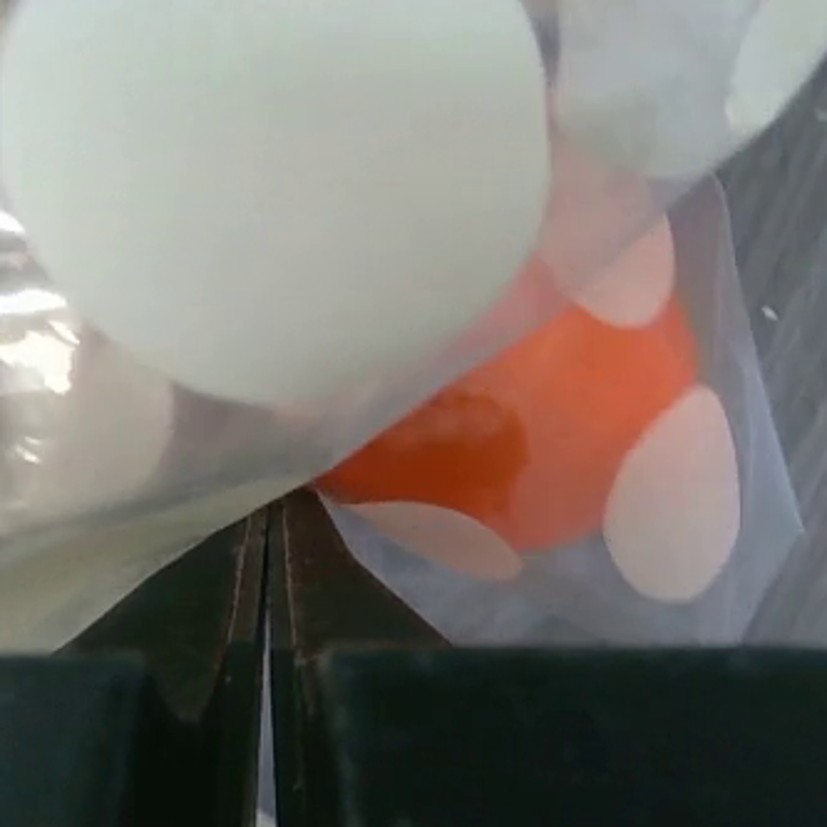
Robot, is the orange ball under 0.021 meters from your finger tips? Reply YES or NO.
NO
